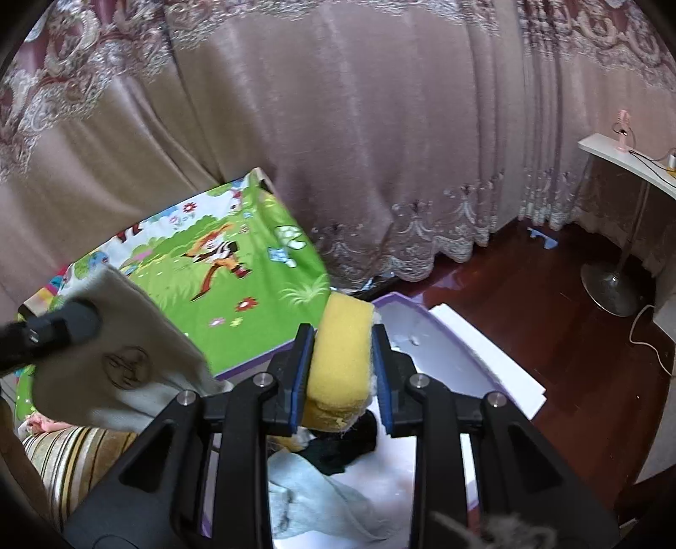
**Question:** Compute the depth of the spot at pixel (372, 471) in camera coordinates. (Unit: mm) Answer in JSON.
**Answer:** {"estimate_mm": 232}

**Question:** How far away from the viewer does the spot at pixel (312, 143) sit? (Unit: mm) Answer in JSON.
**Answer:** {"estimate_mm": 646}

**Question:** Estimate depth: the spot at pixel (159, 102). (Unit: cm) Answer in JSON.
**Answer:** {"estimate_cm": 45.8}

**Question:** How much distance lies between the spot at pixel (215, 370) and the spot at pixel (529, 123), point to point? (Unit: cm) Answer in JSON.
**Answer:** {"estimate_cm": 154.5}

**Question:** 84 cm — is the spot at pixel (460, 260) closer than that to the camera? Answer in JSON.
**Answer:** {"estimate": false}

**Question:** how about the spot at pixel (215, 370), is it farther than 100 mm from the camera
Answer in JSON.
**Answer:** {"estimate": true}

